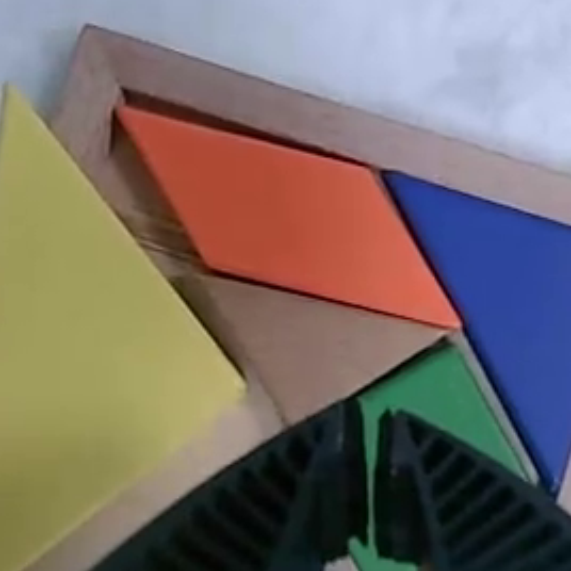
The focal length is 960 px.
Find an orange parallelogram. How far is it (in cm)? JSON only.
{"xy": [290, 218], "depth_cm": 18.3}
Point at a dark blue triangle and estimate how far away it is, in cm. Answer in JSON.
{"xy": [542, 305], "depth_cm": 18.5}
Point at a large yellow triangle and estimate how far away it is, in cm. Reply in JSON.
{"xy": [71, 346], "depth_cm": 17.5}
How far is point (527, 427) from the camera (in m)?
0.184
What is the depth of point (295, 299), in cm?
18.3
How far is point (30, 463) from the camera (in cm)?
17.4
